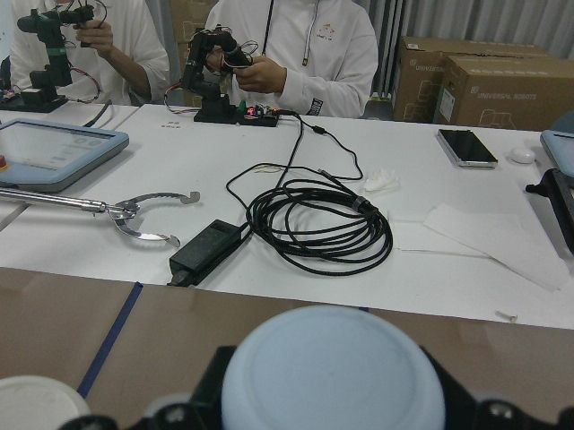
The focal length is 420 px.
### Range to point x=407, y=414? I need it in millimeters. Roughly is fine. Spell it out.
One hundred three millimetres.

### Would you say point x=383, y=334 is behind point x=9, y=194, depth-wise, from the camera's view?
No.

### Quick one: depth of point x=501, y=57? I need it in millimeters. Roughly is fine. Spell it out.
Two thousand five hundred five millimetres.

### How much distance separates the camera from point x=279, y=111? I need it in millimeters. Roughly is fine. Spell it out.
One thousand twelve millimetres.

### I want to know how far point x=410, y=382 is from the camera. I need it in millimeters. Roughly is fine. Spell it out.
One hundred eleven millimetres.

### what depth is point x=433, y=354 at
I need it in millimeters. Roughly is fine. Spell it out.
Three hundred eighty-two millimetres.

### Find the real distance, not the image one, between point x=501, y=57 and point x=9, y=194. I need it in millimeters. Roughly is fine. Spell it out.
Two thousand six hundred eighty-seven millimetres.

